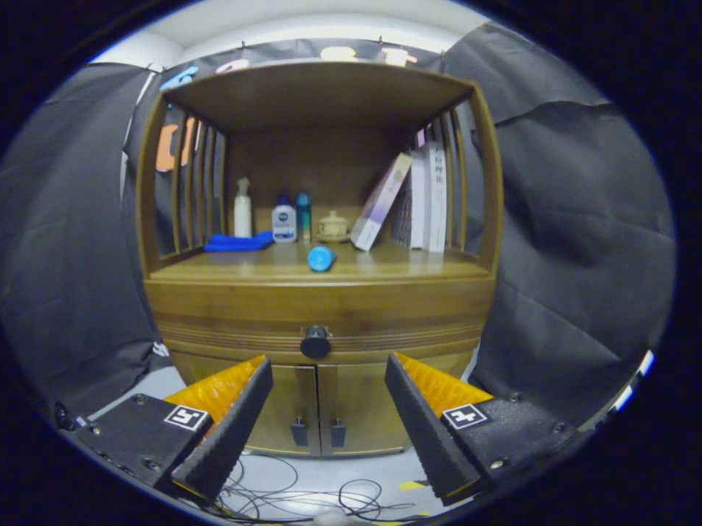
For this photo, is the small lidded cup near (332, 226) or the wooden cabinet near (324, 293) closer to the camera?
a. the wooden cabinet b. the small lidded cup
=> a
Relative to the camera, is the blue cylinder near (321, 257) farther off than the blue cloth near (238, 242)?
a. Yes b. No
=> b
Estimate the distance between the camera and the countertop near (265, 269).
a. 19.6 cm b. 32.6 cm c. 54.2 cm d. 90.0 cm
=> b
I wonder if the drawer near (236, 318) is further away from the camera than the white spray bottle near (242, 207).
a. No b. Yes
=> a
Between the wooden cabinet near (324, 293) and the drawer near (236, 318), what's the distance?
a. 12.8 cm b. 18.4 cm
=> a
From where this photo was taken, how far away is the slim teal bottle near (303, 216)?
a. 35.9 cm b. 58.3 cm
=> b
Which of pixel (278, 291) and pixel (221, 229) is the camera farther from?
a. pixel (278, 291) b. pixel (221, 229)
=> b
